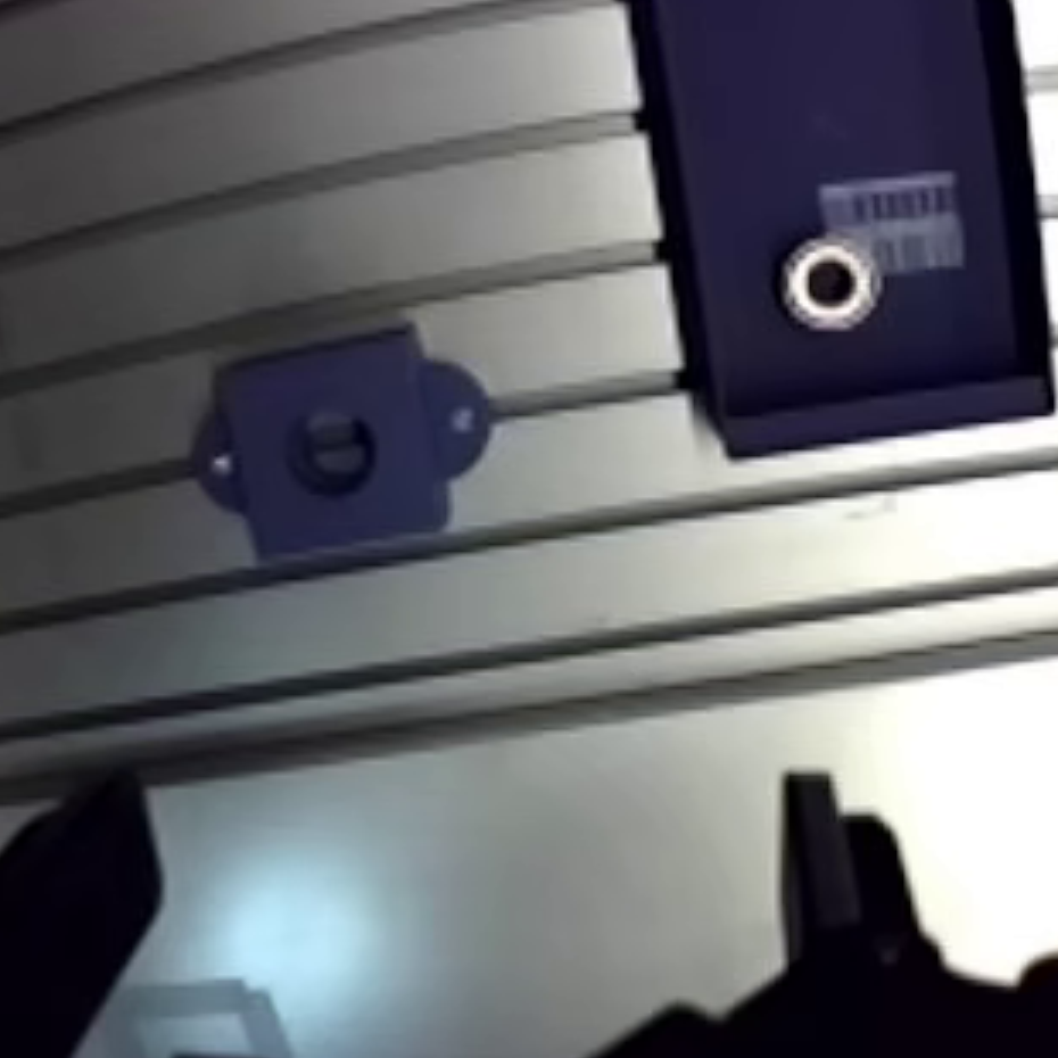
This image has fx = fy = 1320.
[request] If I flick the metal bearing at pixel (831, 281) sideways toward whichever left-or-right border of the image is closest, does it go right or left?
[reply] right
[request] If the robot was trying to centre the white barcode label at pixel (892, 213), did its aim overshoot to the left?
[reply] yes
